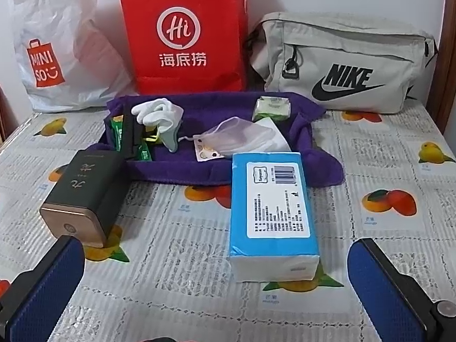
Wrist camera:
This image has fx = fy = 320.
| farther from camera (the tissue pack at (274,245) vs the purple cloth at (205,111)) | purple cloth |
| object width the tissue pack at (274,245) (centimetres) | 8.5 |
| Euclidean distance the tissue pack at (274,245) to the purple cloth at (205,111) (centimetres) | 35.7 |
